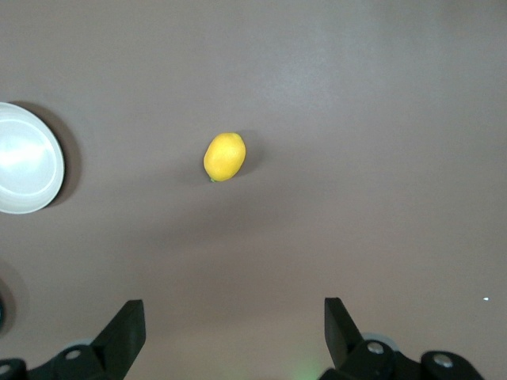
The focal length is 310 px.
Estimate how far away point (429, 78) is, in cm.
50.9
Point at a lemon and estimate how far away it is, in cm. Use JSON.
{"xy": [224, 157], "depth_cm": 49.2}
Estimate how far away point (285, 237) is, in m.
0.586
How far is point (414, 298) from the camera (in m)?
0.609
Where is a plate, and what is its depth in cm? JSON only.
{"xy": [32, 168], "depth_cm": 56.0}
